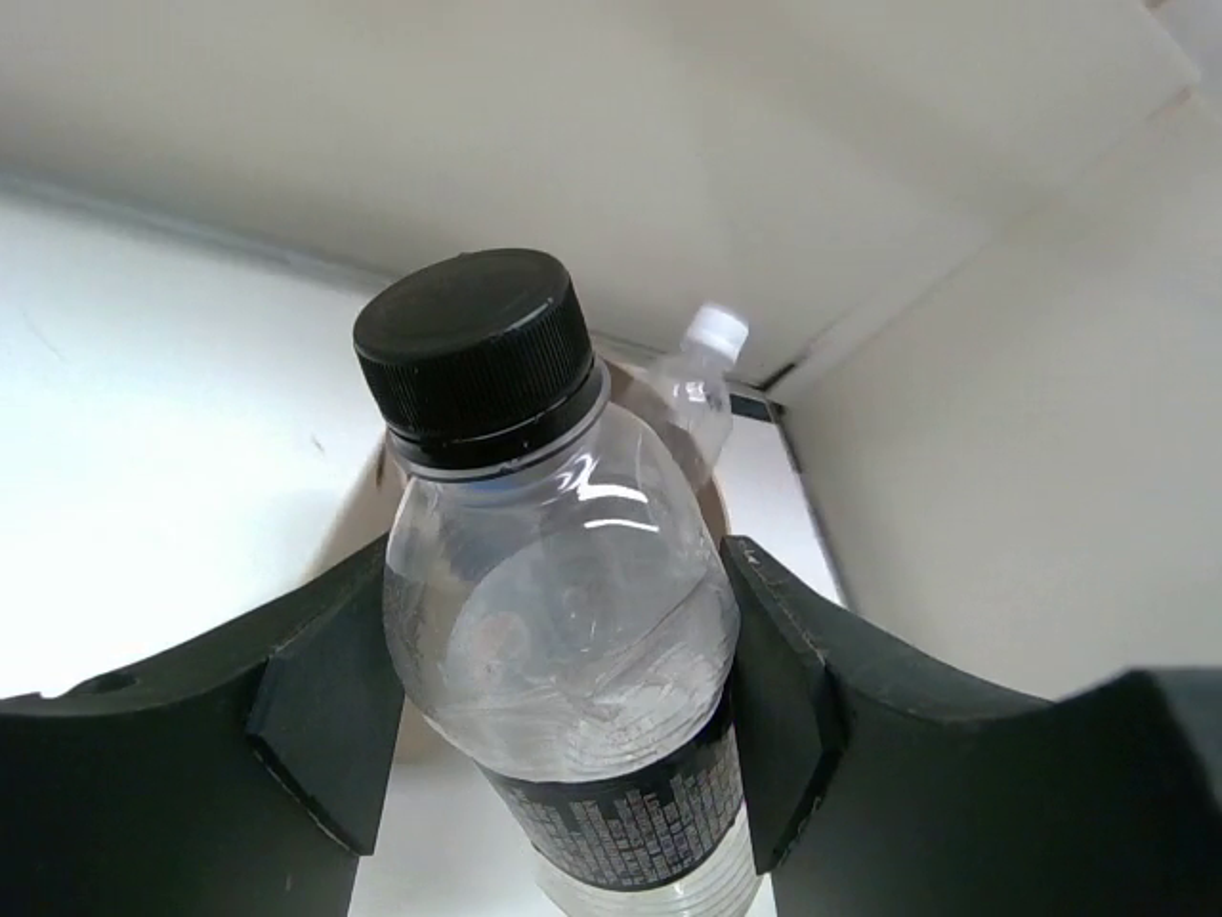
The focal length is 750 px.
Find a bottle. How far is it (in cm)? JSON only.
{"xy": [562, 612], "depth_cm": 10.7}
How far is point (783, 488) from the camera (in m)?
0.912
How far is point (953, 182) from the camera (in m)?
0.761
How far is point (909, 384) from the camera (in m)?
0.918
